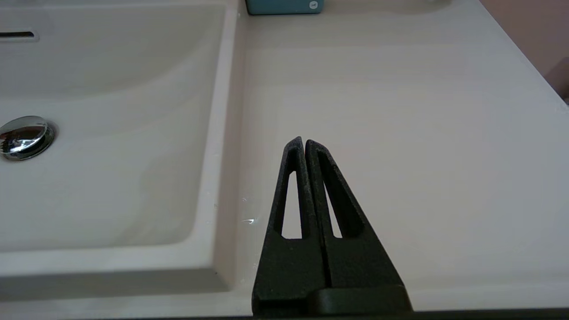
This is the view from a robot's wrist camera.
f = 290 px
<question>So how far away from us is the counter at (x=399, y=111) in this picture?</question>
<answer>13.0 inches.</answer>
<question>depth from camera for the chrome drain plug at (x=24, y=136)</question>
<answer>14.8 inches.</answer>
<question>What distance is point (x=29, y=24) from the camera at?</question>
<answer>14.3 inches.</answer>
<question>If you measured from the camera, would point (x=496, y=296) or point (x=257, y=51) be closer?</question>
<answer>Point (x=496, y=296).</answer>
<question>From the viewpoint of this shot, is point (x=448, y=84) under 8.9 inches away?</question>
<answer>Nope.</answer>
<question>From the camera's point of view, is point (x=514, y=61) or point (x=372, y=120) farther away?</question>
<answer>Point (x=514, y=61).</answer>
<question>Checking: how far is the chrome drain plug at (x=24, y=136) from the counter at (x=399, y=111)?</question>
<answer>19.0 inches.</answer>
